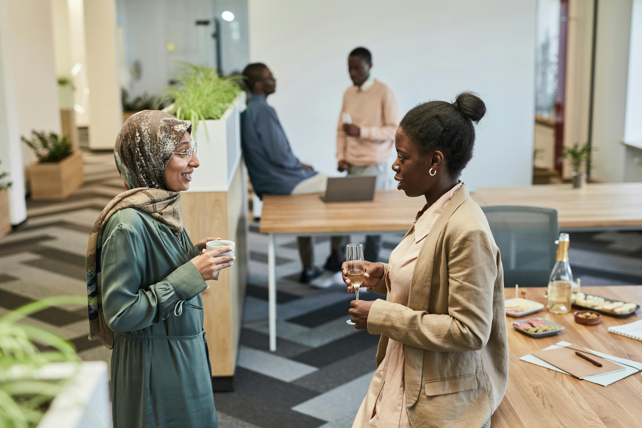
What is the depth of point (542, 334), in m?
1.83
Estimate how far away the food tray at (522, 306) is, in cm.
200.6
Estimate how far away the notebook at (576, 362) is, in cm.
163.3
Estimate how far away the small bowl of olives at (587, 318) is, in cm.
192.9
